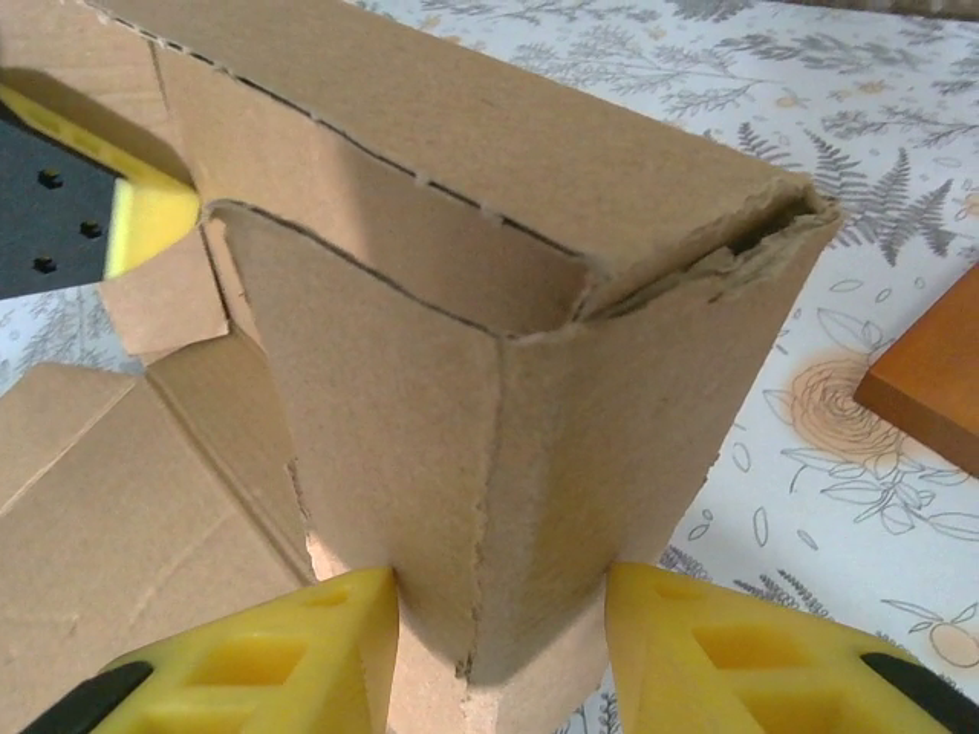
Prompt: Using clock directions with 12 straight ahead, is the small box @ (933, 384) nearer 3 o'clock or 9 o'clock for someone behind the camera facing the same way? Format: JSON
Response: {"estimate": "3 o'clock"}

Prompt: Bucketing x into two bins where bin 0 is the left half, which does the part of the small box @ (933, 384) fall in, column 1 or column 0? Format: JSON
Response: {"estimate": "column 1"}

